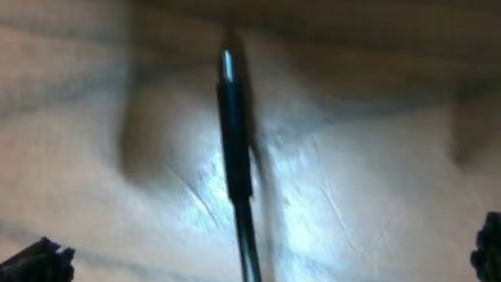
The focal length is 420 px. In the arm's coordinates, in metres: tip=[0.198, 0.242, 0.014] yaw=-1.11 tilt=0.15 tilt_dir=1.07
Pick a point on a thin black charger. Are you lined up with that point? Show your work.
Thin black charger: at (237, 168)
Going straight down, the gripper lands at: (263, 208)
Gap right in the picture ≈ -0.006 m
Gap up in the picture ≈ 0.014 m
Picture right, in the arm's axes = (cos(yaw), sin(yaw)) = (cos(-1.11), sin(-1.11)) = (0.445, -0.896)
Picture up, in the arm's axes = (-sin(yaw), cos(yaw)) = (0.896, 0.445)
Move = gap right · picture right + gap up · picture up = -0.006 · (0.445, -0.896) + 0.014 · (0.896, 0.445) = (0.010, 0.012) m
New position = tip + move = (0.198, 0.242) + (0.010, 0.012) = (0.208, 0.254) m
Distance to move = √(0.010² + 0.012²) = 0.016 m
Lined up (within 0.02 m)? 0.016 < 0.02, so yes
